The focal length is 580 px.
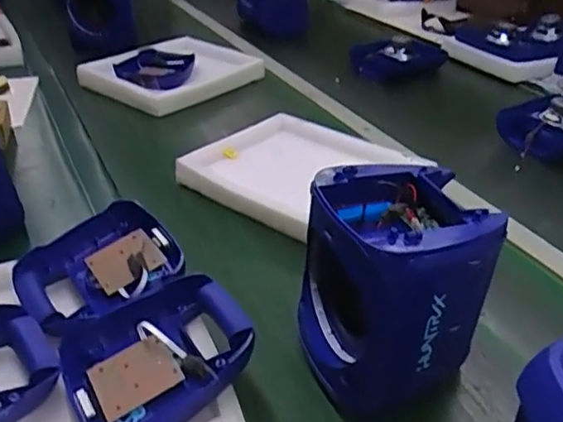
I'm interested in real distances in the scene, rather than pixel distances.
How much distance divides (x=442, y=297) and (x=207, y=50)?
1.295m

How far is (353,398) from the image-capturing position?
0.586 metres

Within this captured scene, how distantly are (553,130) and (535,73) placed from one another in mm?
403

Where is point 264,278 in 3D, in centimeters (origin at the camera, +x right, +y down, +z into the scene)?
(-2.4, 9.6, 81.9)

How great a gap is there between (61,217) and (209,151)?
287 mm

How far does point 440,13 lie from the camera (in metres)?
1.929

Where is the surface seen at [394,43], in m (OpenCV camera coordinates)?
(0.312, -0.463, 1.575)

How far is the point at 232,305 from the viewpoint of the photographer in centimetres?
63.4

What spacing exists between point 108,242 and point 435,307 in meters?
0.449

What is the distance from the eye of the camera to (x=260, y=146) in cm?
112.3

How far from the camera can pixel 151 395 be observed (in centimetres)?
56.1

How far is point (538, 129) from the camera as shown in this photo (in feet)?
3.844

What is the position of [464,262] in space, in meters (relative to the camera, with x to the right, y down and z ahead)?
(0.167, 0.047, 0.517)

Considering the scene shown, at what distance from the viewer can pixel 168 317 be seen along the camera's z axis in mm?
649

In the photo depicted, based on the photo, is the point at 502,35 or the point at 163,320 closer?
the point at 163,320

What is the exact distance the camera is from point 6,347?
0.643 metres

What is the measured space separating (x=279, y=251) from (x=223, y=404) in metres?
0.345

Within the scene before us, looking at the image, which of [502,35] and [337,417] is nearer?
[337,417]

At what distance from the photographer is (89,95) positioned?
1306 millimetres

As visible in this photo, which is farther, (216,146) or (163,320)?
(216,146)

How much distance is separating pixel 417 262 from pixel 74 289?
43.7cm

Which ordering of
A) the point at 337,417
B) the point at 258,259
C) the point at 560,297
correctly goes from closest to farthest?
the point at 337,417, the point at 560,297, the point at 258,259

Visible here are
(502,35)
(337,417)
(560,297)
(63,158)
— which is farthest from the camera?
(502,35)
